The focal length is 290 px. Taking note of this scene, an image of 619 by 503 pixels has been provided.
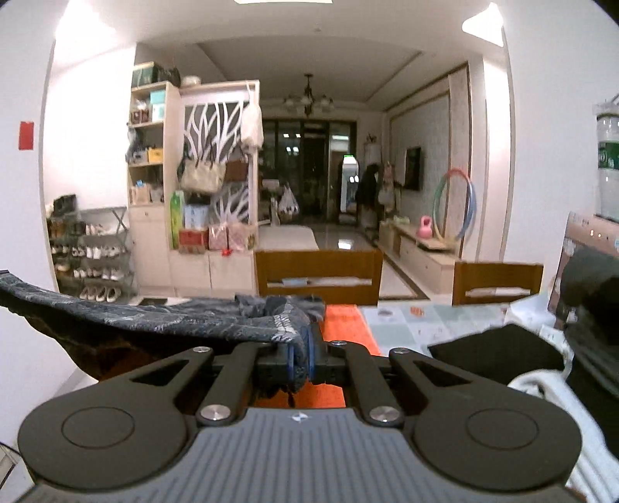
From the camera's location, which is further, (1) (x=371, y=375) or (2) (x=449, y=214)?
(2) (x=449, y=214)

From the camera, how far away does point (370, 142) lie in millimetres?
5171

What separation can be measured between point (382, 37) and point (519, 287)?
264.5cm

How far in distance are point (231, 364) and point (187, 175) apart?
265.0 centimetres

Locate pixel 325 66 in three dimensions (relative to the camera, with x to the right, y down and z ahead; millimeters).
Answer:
(318, -2660, 3316)

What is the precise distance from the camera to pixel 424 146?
360.9 centimetres

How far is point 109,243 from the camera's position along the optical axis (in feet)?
7.399

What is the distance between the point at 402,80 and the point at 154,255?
3926 mm

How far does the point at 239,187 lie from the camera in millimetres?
2575

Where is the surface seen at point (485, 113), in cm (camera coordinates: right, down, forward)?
(178.7, -142.7, 212.9)

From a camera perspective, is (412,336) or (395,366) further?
(412,336)

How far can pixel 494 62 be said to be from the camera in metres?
1.922

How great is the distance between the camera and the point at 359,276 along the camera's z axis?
0.938 meters

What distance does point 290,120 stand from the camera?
16.304 feet

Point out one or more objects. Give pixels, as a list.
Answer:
- white garment [549, 391]

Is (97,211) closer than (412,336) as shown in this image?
No

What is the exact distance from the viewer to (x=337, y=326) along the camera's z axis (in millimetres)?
689

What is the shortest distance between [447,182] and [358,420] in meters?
3.629
